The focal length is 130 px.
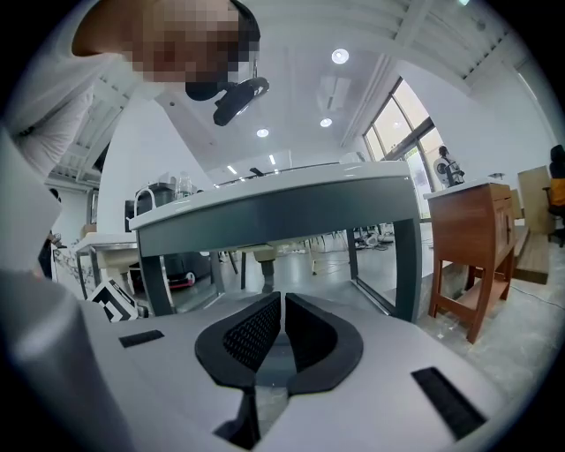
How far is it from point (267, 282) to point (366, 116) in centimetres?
668.0

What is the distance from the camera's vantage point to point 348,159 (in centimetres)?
31.3

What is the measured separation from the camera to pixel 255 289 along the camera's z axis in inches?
36.51

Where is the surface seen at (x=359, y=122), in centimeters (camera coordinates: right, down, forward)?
(319.8, -442.9, 423.5)

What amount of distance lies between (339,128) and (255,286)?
694.4cm

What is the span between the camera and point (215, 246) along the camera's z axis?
0.220m

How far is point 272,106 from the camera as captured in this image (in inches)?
154.98

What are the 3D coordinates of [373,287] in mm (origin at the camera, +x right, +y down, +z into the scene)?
(310, 203, 381)

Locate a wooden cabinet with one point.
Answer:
(472, 247)

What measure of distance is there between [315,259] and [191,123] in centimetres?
632.5

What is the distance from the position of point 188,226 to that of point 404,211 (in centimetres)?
40.1

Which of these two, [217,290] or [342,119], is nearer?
[217,290]

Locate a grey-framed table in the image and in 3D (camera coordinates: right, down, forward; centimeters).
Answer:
(283, 207), at (0.1, -3.2, 20.8)

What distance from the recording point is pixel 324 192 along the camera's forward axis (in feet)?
0.661

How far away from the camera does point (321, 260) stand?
1472 mm

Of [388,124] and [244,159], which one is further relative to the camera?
[244,159]

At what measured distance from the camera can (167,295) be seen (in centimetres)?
29.8

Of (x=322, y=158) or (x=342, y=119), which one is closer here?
(x=342, y=119)

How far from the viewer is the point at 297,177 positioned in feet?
0.668
